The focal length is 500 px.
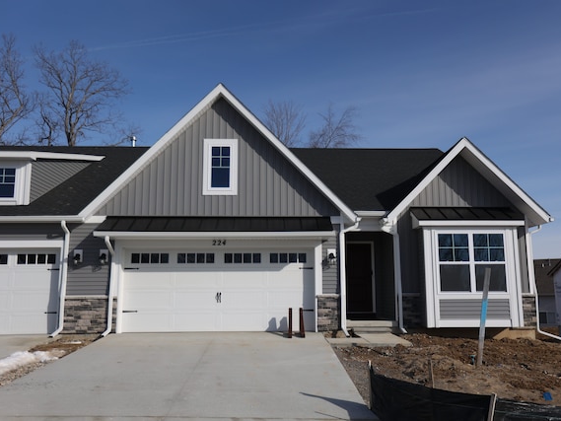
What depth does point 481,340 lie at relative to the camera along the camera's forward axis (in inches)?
333

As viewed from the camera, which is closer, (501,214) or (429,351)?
(429,351)

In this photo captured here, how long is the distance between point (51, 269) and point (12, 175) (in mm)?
3061

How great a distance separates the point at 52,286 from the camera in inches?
513

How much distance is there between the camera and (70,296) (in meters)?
12.8

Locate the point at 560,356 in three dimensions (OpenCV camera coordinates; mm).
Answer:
(5759, 3001, 10266)

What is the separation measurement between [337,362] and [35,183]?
9887 mm

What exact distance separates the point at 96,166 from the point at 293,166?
6699 millimetres

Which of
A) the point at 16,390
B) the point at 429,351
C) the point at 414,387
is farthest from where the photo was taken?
the point at 429,351

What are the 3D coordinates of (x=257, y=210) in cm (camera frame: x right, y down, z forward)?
(-60, 0, 1332)

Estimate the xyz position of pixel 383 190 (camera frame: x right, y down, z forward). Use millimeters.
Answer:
(3021, -581, 14808)

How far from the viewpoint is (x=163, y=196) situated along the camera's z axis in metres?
13.3

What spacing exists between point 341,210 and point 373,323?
10.3 feet

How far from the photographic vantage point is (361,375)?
8.75m

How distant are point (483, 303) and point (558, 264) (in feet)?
59.7

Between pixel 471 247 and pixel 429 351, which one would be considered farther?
pixel 471 247

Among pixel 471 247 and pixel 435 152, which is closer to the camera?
pixel 471 247

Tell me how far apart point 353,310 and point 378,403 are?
9.07 meters

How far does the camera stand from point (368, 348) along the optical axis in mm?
11025

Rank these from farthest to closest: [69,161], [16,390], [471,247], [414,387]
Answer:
[69,161]
[471,247]
[16,390]
[414,387]

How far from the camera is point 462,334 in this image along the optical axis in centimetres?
1301

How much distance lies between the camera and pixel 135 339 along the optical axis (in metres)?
11.9

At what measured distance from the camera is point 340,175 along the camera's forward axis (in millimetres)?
16011
